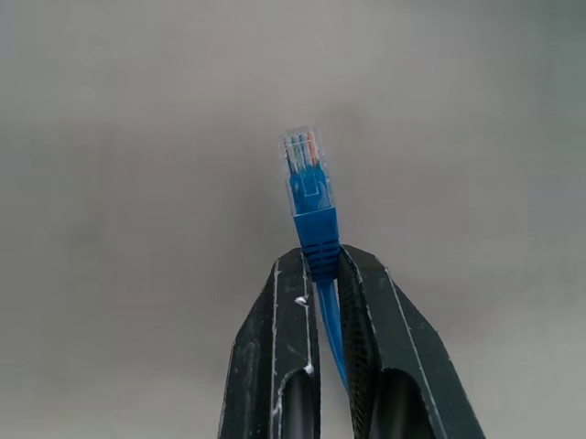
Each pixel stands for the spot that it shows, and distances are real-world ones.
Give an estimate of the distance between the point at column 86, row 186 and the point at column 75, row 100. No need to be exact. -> Straight line: 1 inch.
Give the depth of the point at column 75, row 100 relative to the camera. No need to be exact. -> Roughly 4 inches.
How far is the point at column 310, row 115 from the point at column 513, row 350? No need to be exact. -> I'd say 4 inches.
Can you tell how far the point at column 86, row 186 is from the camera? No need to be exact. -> Depth: 4 inches.
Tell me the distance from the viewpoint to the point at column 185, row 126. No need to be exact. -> Looks like 4 inches.
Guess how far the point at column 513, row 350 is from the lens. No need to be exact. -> Estimated at 4 inches.
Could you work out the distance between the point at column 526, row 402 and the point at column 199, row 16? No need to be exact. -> approx 6 inches
